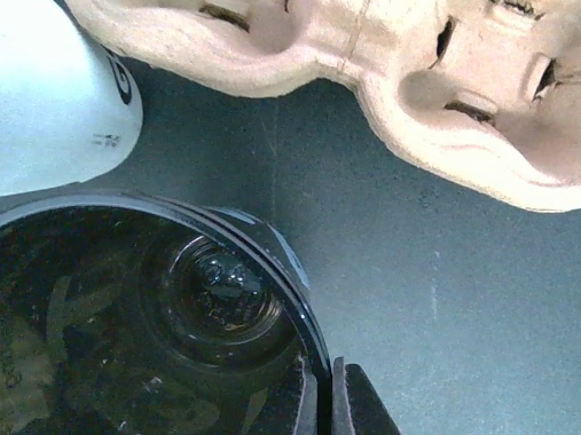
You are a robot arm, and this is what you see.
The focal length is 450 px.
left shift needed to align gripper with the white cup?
yes
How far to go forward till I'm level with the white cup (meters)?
0.053 meters
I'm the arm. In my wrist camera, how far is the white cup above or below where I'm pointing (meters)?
up by 0.050 meters
